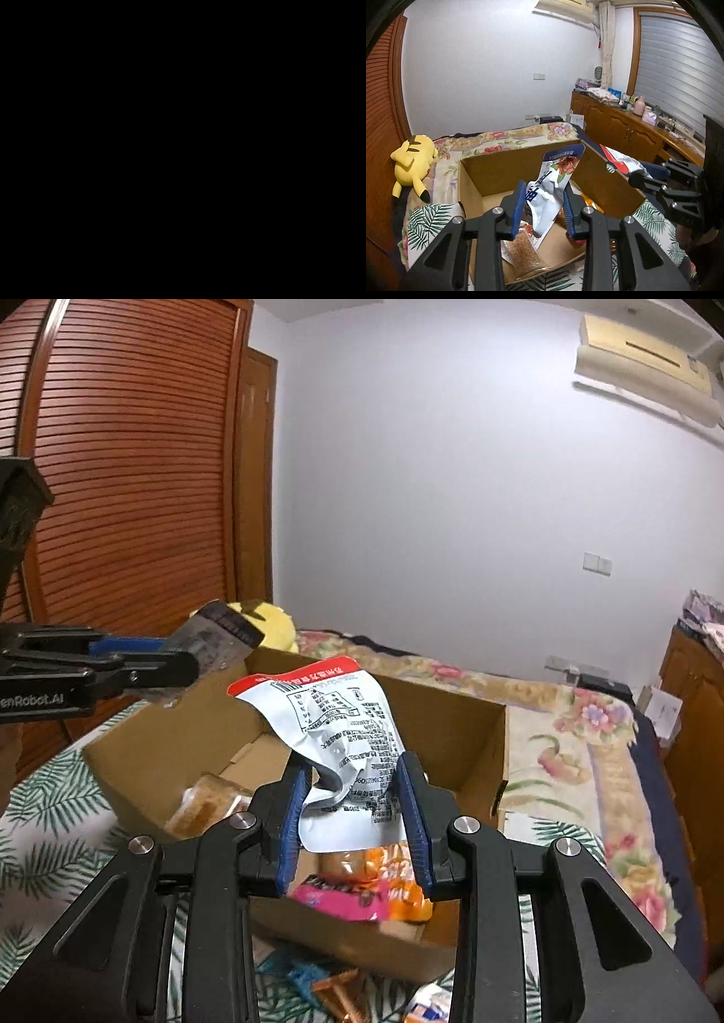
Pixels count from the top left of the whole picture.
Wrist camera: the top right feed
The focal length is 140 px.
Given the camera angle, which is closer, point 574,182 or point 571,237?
point 571,237

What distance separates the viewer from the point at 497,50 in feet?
4.303

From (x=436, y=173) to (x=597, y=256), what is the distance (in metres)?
0.908

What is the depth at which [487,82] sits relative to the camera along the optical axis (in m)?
1.505

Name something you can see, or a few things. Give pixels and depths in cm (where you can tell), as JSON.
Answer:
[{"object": "yellow plush toy", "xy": [413, 161]}, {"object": "wooden cabinet", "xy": [623, 132], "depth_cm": 133.9}, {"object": "open cardboard box", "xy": [520, 167], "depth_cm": 32.0}]

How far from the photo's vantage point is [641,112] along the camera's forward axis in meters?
1.263

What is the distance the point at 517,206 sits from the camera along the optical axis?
8.5 cm

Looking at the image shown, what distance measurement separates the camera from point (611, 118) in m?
1.474

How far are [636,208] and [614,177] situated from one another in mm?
87

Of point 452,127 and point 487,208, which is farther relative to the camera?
point 452,127

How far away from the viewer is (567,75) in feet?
6.193

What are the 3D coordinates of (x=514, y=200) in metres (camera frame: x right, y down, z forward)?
(-0.020, 0.036, 0.090)

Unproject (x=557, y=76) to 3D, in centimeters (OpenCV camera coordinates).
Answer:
(20.4, -107.7, 183.3)

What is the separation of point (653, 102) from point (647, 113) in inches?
14.34

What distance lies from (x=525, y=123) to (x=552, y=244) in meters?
1.963

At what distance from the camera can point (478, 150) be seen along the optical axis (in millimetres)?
932

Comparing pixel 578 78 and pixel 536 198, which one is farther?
pixel 578 78

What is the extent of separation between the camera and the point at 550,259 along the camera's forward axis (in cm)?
20.2
